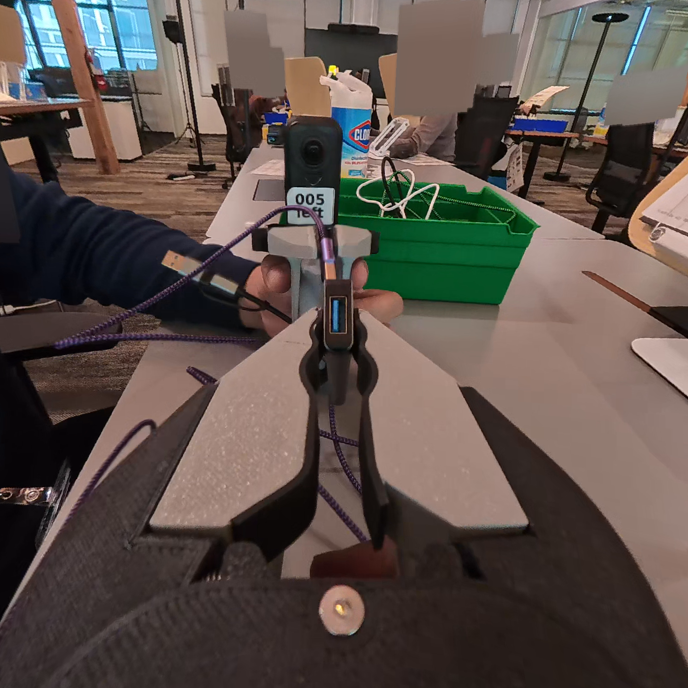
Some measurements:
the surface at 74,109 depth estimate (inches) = 90
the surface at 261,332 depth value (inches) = 15
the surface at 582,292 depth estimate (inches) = 21
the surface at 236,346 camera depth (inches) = 14
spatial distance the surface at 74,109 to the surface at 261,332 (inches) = 110
